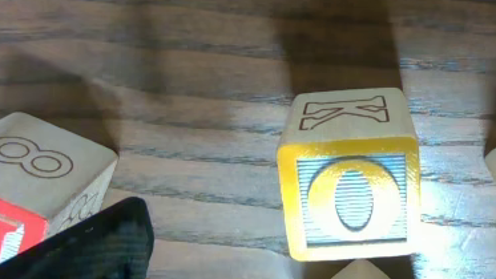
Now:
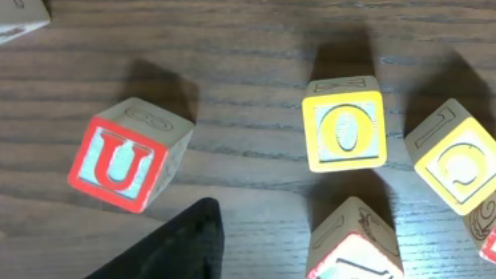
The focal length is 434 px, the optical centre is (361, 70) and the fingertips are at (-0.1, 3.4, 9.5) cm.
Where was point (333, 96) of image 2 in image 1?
[330, 142]
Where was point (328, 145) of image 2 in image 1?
[321, 220]
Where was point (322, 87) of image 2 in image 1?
[315, 114]
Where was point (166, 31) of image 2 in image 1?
[59, 8]
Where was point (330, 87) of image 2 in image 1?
[328, 115]
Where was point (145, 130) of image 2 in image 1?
[9, 188]
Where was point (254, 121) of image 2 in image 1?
[210, 151]
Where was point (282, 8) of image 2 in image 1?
out of view
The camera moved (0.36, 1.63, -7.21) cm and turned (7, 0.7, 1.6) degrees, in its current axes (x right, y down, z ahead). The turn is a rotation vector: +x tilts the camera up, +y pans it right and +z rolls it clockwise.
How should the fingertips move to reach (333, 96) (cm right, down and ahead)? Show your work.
Match in image 1: (330, 142)
Lens distortion: small
With the camera's turn undone = (330, 142) rotated by (-7, -0.7, -1.6) degrees = (327, 199)
Disparity in y = 199 − 96 = 103 px
Pixels from centre = 199 − 70 = 129 px
Depth = (focal length × move down − pixels from centre × move ahead) ÷ disparity = (434 × 1.63 − 129 × (-7.21)) ÷ 103 = (707.42 − (-930.09)) ÷ 103 = 1637.51 ÷ 103 = 15.9 cm
Right of the camera = (x − centre x) × depth ÷ focal length = (333 − 361) × 15.9 ÷ 434 = -1.0 cm
Down from the camera = (y − centre y) × depth ÷ focal length = (96 − 70) × 15.9 ÷ 434 = 1.0 cm
From the fingertips = (right, down, depth) − fingertips = (-1.0, 1.0, 15.9) − (-0.1, 3.4, 9.5) = (-0.9, -2.4, 6.4) cm
Would the fingertips close on that exact spot? no
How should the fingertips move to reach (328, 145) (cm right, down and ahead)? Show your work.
Match in image 1: (321, 220)
Lens distortion: small
With the camera's turn undone = (321, 220) rotated by (-7, -0.7, -1.6) degrees = (319, 284)
Disparity in y = 284 − 145 = 139 px
Pixels from centre = 284 − 70 = 214 px
Depth = (focal length × move down − pixels from centre × move ahead) ÷ disparity = (434 × 1.63 − 214 × (-7.21)) ÷ 139 = (707.42 − (-1542.94)) ÷ 139 = 2250.36 ÷ 139 = 16.2 cm
Right of the camera = (x − centre x) × depth ÷ focal length = (328 − 361) × 16.2 ÷ 434 = -1.2 cm
Down from the camera = (y − centre y) × depth ÷ focal length = (145 − 70) × 16.2 ÷ 434 = 2.8 cm
From the fingertips = (right, down, depth) − fingertips = (-1.2, 2.8, 16.2) − (-0.1, 3.4, 9.5) = (-1.1, -0.6, 6.7) cm
Would the fingertips close on that exact spot? no
